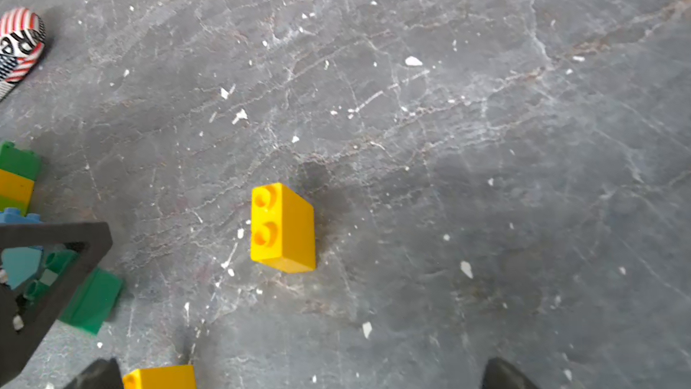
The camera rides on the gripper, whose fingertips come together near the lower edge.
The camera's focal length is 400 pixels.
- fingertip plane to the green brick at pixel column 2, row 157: 20.8 cm
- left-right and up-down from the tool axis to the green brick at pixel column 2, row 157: Left by 23.7 cm, down by 5.3 cm
